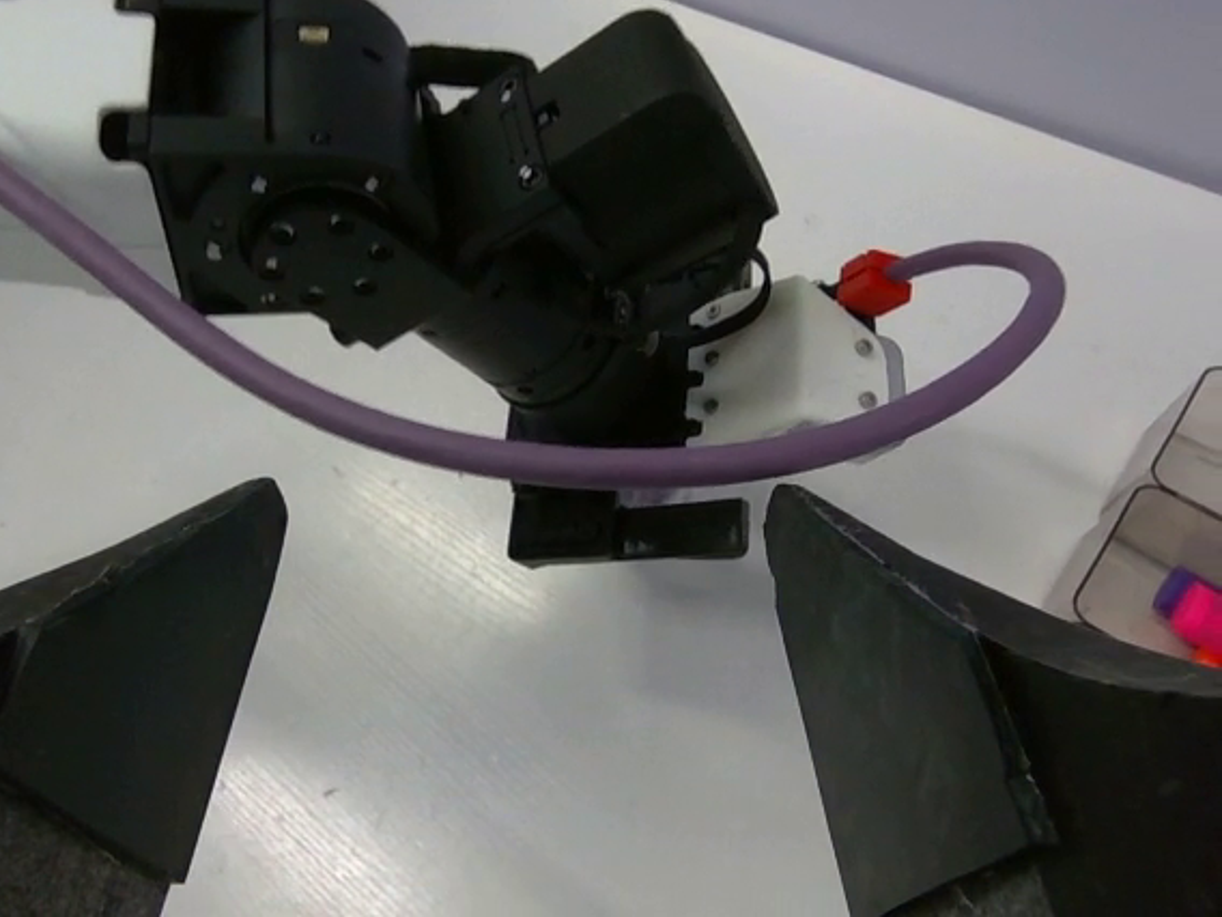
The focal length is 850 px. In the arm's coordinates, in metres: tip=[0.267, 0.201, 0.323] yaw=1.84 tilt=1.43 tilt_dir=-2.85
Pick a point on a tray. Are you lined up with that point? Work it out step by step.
Tray: pixel (1139, 530)
Spot straight below the gripper: (642, 767)
Offset right in the picture ≈ 0.257 m
Offset up in the picture ≈ 0.103 m
Picture right, in the arm's axes = (cos(yaw), sin(yaw)) = (cos(1.84), sin(1.84)) = (-0.266, 0.964)
Picture up, in the arm's axes = (-sin(yaw), cos(yaw)) = (-0.964, -0.266)
Move = offset right · picture right + offset up · picture up = 0.257 · (-0.266, 0.964) + 0.103 · (-0.964, -0.266) = (-0.168, 0.220) m
New position = tip + move = (0.267, 0.201) + (-0.168, 0.220) = (0.099, 0.421) m
Distance to move = √((-0.168)² + 0.220²) = 0.277 m
Lined up (within 0.02 m)? 0.277 ≥ 0.02, so no
